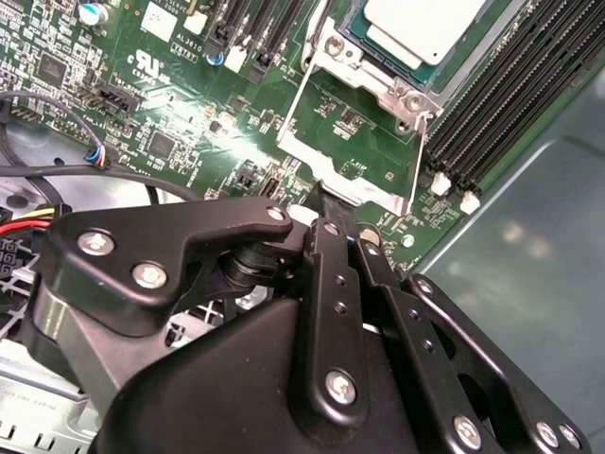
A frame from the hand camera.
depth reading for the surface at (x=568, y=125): 0.180 m
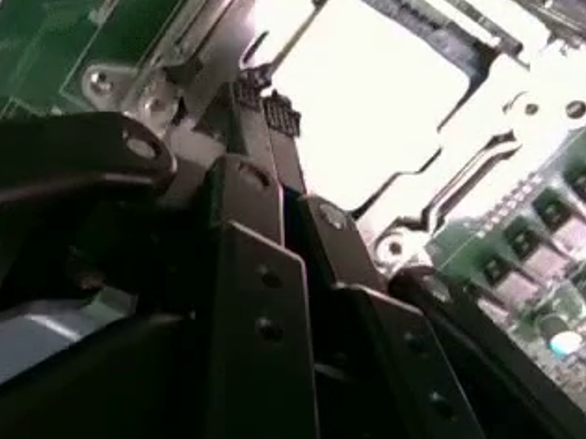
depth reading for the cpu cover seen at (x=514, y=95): 0.169 m
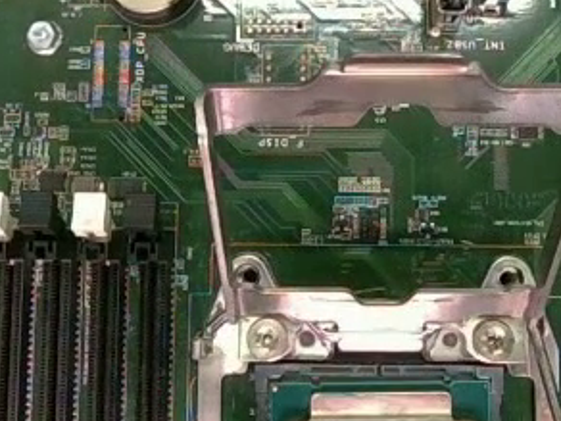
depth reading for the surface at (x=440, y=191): 0.163 m
